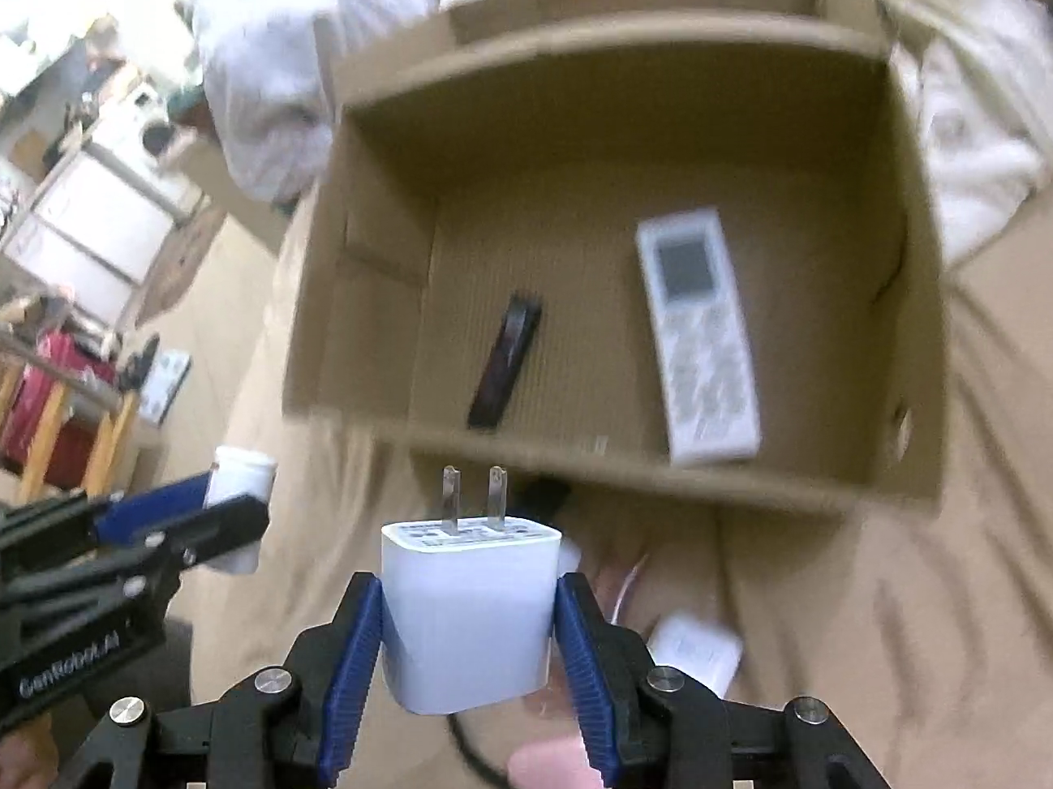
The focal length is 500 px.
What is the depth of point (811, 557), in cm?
18.7
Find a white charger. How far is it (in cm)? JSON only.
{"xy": [472, 584], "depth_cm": 10.6}
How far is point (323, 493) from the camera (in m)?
0.321
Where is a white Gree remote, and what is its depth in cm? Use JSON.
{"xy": [711, 405], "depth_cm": 21.2}
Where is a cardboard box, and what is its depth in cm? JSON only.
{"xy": [504, 152], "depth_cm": 26.2}
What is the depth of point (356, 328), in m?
0.269
